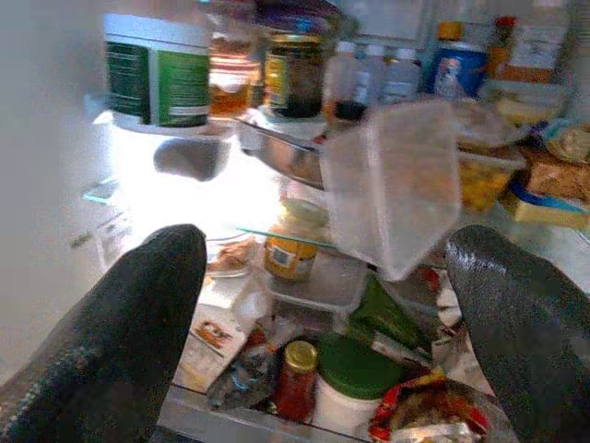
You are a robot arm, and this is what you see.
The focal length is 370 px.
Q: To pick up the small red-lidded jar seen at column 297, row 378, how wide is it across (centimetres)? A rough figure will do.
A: about 4 cm
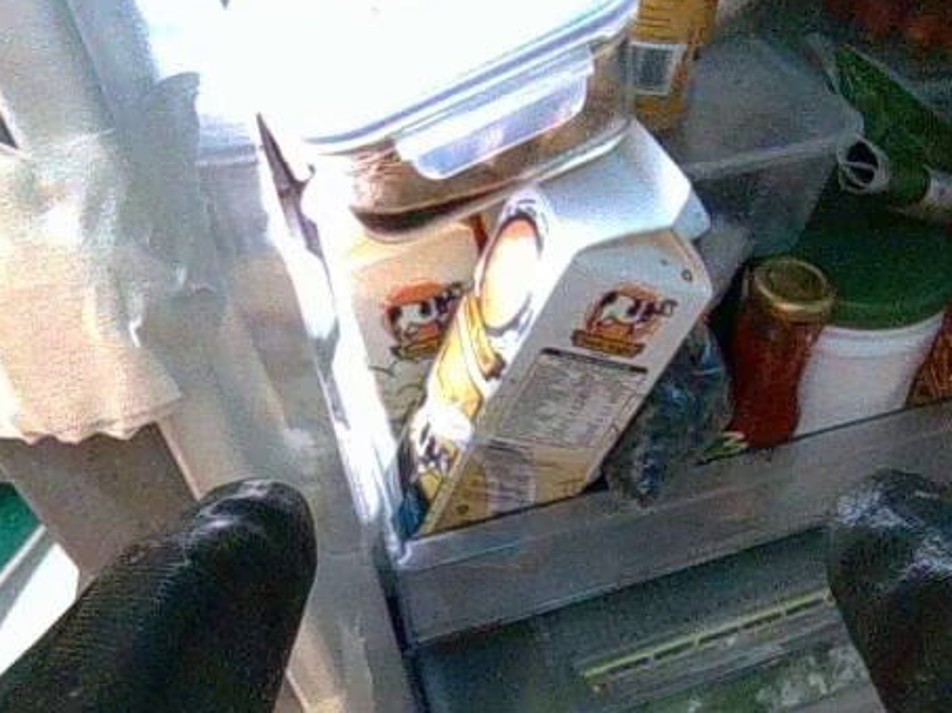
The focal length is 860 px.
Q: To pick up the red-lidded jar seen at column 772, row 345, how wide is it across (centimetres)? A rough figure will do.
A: about 4 cm
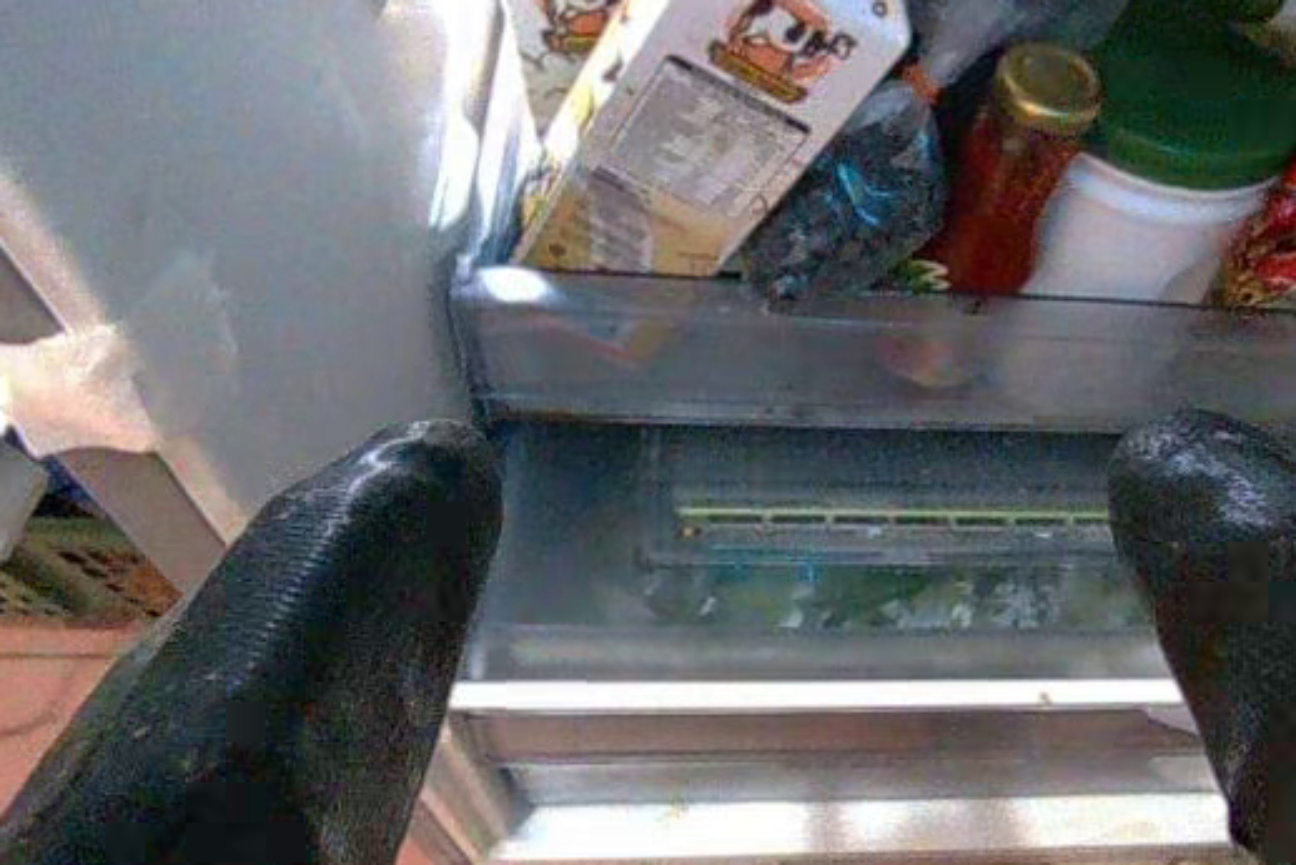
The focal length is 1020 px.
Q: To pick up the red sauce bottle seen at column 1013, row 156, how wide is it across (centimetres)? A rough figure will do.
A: about 4 cm
